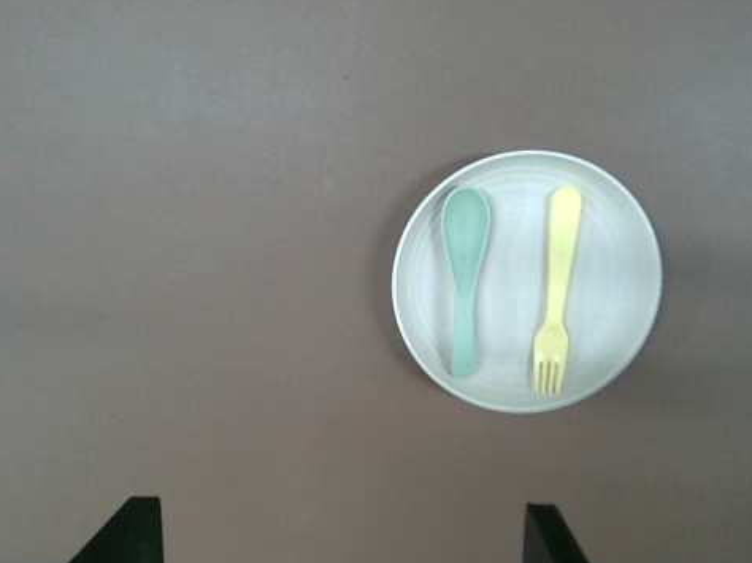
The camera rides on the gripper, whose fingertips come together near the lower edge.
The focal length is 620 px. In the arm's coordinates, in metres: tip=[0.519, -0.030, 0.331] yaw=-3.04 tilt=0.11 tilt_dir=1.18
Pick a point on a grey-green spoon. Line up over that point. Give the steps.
Grey-green spoon: pixel (465, 276)
Going straight down, the gripper lands at: (392, 304)
Offset right in the image ≈ 0.058 m
Offset up in the image ≈ 0.024 m
Image right, in the arm's axes = (cos(yaw), sin(yaw)) = (cos(-3.04), sin(-3.04)) = (-0.995, -0.101)
Image up, in the arm's axes = (-sin(yaw), cos(yaw)) = (0.101, -0.995)
Move = offset right × image right + offset up × image up = 0.058 × (-0.995, -0.101) + 0.024 × (0.101, -0.995) = (-0.055, -0.030) m
New position = tip + move = (0.519, -0.030) + (-0.055, -0.030) = (0.464, -0.060) m
Distance to move = √((-0.055)² + (-0.030)²) = 0.063 m
Lined up before the move (within 0.02 m)? 0.063 ≥ 0.02, so no
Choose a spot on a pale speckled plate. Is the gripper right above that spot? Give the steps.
Pale speckled plate: pixel (513, 300)
Going straight down, the gripper lands at: (392, 304)
Offset right in the image ≈ 0.096 m
Offset up in the image ≈ 0.003 m
Image right, in the arm's axes = (cos(yaw), sin(yaw)) = (cos(-3.04), sin(-3.04)) = (-0.995, -0.101)
Image up, in the arm's axes = (-sin(yaw), cos(yaw)) = (0.101, -0.995)
Move = offset right × image right + offset up × image up = 0.096 × (-0.995, -0.101) + 0.003 × (0.101, -0.995) = (-0.095, -0.013) m
New position = tip + move = (0.519, -0.030) + (-0.095, -0.013) = (0.424, -0.043) m
Distance to move = √((-0.095)² + (-0.013)²) = 0.096 m
Lined up (within 0.02 m)? 0.096 ≥ 0.02, so no
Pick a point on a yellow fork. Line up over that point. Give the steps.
Yellow fork: pixel (560, 279)
Going straight down, the gripper lands at: (392, 304)
Offset right in the image ≈ 0.131 m
Offset up in the image ≈ 0.021 m
Image right, in the arm's axes = (cos(yaw), sin(yaw)) = (cos(-3.04), sin(-3.04)) = (-0.995, -0.101)
Image up, in the arm's axes = (-sin(yaw), cos(yaw)) = (0.101, -0.995)
Move = offset right × image right + offset up × image up = 0.131 × (-0.995, -0.101) + 0.021 × (0.101, -0.995) = (-0.128, -0.034) m
New position = tip + move = (0.519, -0.030) + (-0.128, -0.034) = (0.391, -0.064) m
Distance to move = √((-0.128)² + (-0.034)²) = 0.132 m
Lined up before the move (within 0.02 m)? 0.132 ≥ 0.02, so no
